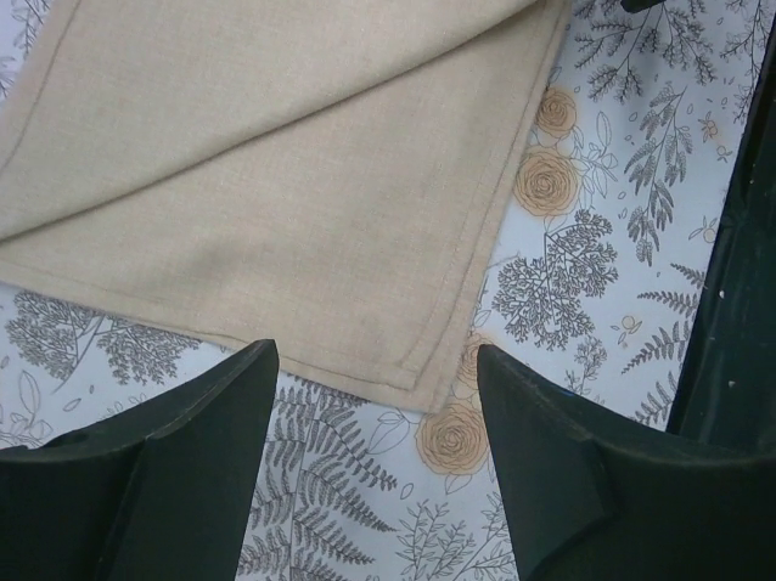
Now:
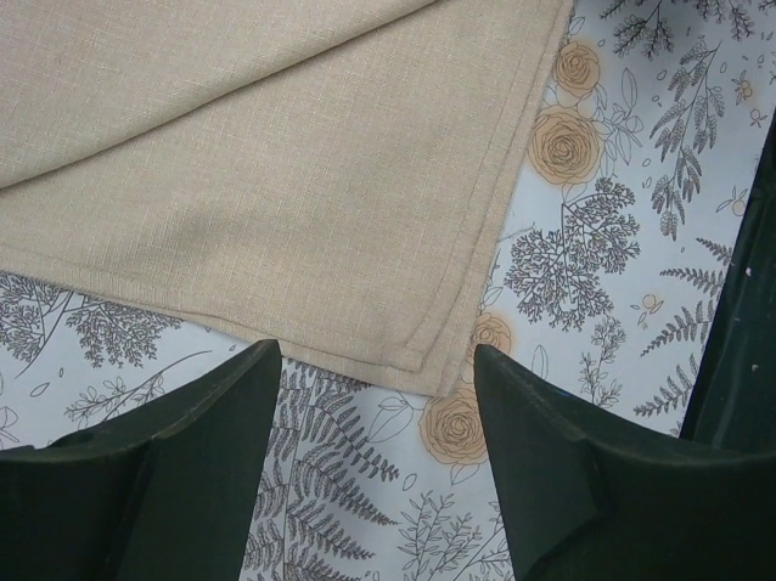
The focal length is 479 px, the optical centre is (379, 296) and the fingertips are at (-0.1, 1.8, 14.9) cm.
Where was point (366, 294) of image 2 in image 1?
[365, 318]
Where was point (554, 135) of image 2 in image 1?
[535, 172]
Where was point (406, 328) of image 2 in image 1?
[402, 350]
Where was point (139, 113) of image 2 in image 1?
[167, 158]
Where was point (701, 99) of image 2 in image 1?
[670, 137]
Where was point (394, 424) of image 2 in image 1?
[392, 437]
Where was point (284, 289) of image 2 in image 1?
[291, 313]
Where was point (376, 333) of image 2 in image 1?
[374, 354]
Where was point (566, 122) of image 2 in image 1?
[546, 160]
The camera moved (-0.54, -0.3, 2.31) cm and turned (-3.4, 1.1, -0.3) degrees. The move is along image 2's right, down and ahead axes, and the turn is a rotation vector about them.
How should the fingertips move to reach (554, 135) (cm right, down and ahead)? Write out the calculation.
Match in image 1: (535, 172)
Lens distortion: small
Without the rotation = (535, 172) rotated by (3.4, -1.1, 0.3) degrees = (528, 143)
Shift in x = 528 - 554 = -26 px
Pixels from centre = 528 - 379 = 149 px
Depth = (focal length · move right - pixels from centre · move ahead) / shift = (479 · (-0.54) - 149 · 2.31) / (-26) = (-258.66 - 344.19) / (-26) = -602.85 / (-26) = 23.2 cm
Right of the camera = (x - centre x) · depth / focal length = (554 - 379) · 23.2 / 479 = 8.5 cm
Down from the camera = (y - centre y) · depth / focal length = (135 - 296) · 23.2 / 479 = -7.8 cm
From the fingertips = (right, down, depth) - fingertips = (8.5, -7.8, 23.2) - (-0.1, 1.8, 14.9) = (8.6, -9.6, 8.3) cm
If I closed now, would that point be between the fingertips? no
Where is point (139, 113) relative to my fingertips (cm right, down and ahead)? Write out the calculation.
Match in image 1: (167, 158)
Lens distortion: small
Without the rotation = (167, 158) rotated by (3.4, -1.1, 0.3) degrees = (152, 124)
Shift in x = 152 - 139 = 13 px
Pixels from centre = 152 - 379 = -227 px
Depth = (focal length · move right - pixels from centre · move ahead) / shift = (479 · (-0.54) - (-227) · 2.31) / 13 = (-258.66 - (-524.37)) / 13 = 265.71 / 13 = 20.4 cm
Right of the camera ≈ -10.4 cm
Down from the camera ≈ -7.9 cm
From the fingertips = (right, down, depth) - fingertips = (-10.4, -7.9, 20.4) - (-0.1, 1.8, 14.9) = (-10.3, -9.7, 5.5) cm
If I closed now, would that point be between the fingertips? no
